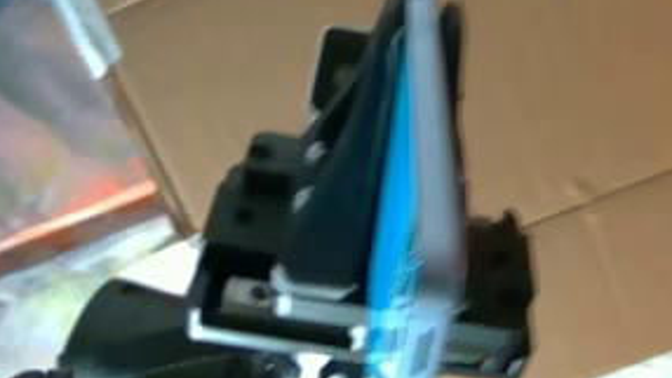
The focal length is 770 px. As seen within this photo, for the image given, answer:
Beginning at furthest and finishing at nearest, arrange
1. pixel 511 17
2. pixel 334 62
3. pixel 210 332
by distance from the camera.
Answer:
pixel 511 17 → pixel 334 62 → pixel 210 332

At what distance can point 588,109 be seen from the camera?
0.788 metres

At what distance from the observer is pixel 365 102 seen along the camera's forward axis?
18.8cm

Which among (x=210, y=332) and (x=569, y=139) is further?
(x=569, y=139)

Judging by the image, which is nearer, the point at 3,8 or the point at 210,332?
the point at 210,332

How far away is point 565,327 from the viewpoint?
0.864 meters

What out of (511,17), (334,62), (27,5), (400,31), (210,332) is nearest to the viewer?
(400,31)

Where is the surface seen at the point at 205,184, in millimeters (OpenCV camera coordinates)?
(-143, -7, 880)

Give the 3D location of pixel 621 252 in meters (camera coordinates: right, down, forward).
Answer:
(0.319, 0.071, 0.828)

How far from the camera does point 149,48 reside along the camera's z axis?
2.776ft

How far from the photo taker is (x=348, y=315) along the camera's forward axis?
0.669 feet

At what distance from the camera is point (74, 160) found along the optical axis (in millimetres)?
901

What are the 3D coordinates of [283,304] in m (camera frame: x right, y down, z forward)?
(-0.013, 0.030, 0.206)

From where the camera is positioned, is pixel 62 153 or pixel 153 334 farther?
pixel 62 153

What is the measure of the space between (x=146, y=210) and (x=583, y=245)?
496 millimetres

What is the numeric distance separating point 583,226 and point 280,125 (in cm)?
35.3

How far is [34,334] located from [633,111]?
2.446ft

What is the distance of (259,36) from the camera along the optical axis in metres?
0.822

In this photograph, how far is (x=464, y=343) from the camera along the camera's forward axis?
0.210 metres

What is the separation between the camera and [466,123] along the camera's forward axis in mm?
814

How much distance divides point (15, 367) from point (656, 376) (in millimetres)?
766

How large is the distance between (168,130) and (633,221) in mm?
525

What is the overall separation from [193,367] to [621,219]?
65.1cm
